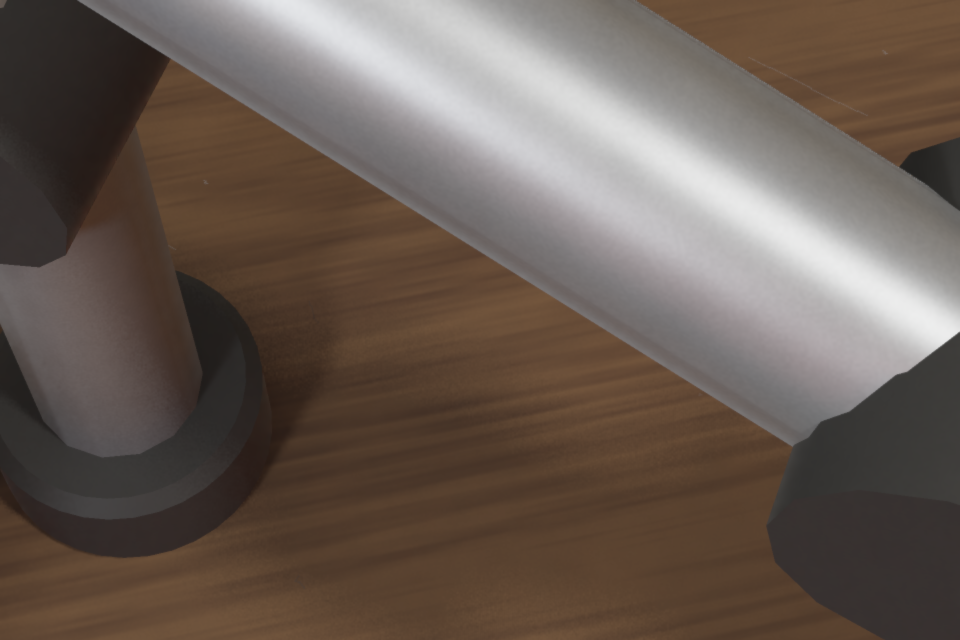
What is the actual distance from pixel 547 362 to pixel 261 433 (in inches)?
3.34

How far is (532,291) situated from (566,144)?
1.024ft

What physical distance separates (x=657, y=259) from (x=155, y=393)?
0.820ft

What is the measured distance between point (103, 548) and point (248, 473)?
43mm

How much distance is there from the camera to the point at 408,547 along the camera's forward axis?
1.866ft

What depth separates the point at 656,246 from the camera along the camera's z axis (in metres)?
0.29

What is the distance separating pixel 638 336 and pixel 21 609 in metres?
0.30

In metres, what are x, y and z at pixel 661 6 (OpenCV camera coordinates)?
(0.055, -0.096, 0.650)

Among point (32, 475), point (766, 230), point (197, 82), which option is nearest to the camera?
point (766, 230)

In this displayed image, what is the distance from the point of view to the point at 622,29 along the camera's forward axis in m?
0.30

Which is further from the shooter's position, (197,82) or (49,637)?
(197,82)

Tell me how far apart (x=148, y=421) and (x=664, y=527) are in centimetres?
14.1

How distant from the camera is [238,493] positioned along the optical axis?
56.4 cm

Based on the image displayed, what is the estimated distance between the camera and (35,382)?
0.52 m

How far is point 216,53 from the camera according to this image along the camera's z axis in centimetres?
30.0

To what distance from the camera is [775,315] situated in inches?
11.66

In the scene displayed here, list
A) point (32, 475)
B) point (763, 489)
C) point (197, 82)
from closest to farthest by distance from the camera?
point (32, 475)
point (763, 489)
point (197, 82)

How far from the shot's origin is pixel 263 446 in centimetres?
56.9

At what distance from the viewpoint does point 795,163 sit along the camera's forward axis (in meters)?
0.30

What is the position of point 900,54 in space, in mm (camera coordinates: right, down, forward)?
(127, -80, 641)

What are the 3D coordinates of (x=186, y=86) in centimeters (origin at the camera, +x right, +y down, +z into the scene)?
(-8.8, -7.0, 63.7)

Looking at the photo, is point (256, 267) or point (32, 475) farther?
point (256, 267)
